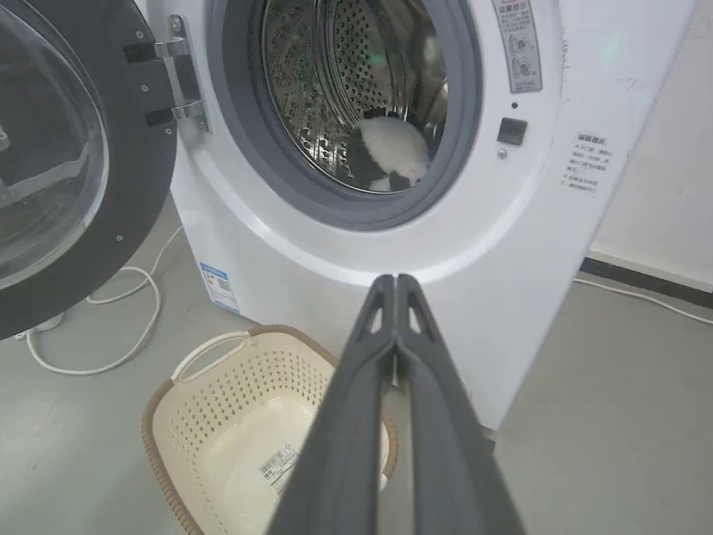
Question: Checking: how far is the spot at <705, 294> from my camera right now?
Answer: about 76.1 cm

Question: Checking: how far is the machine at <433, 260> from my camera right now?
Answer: about 44.5 cm

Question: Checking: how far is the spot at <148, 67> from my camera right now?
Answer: about 43.7 cm

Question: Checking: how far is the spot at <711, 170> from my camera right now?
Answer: about 64.6 cm

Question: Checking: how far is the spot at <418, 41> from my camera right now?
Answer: about 66.3 cm

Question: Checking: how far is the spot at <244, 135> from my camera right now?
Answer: about 49.4 cm

